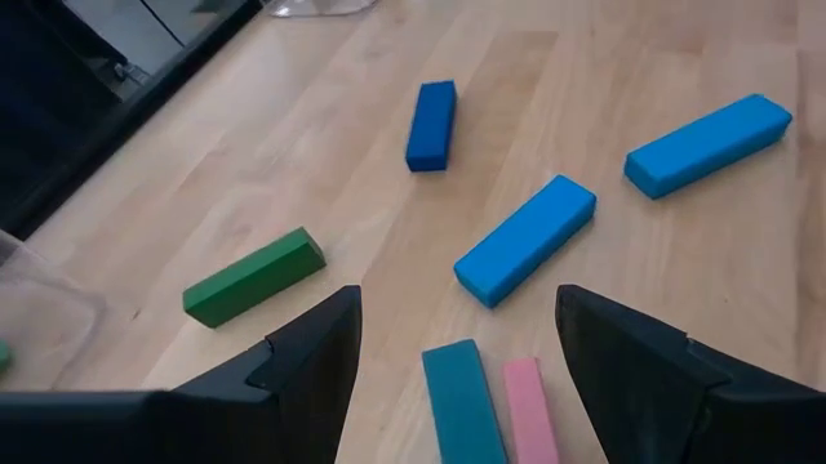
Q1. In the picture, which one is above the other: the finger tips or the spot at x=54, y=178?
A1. The spot at x=54, y=178.

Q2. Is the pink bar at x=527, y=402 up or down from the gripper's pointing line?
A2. Down.

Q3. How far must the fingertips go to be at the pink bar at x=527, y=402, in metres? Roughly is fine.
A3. 0.06 metres.

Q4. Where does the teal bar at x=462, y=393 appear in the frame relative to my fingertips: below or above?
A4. Below.

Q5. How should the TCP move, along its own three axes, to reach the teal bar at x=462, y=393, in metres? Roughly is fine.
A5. Right by 0.01 metres, down by 0.06 metres and forward by 0.04 metres.

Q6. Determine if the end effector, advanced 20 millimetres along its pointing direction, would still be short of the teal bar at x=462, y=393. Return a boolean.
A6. True

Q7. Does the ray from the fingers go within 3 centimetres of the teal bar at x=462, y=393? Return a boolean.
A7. False

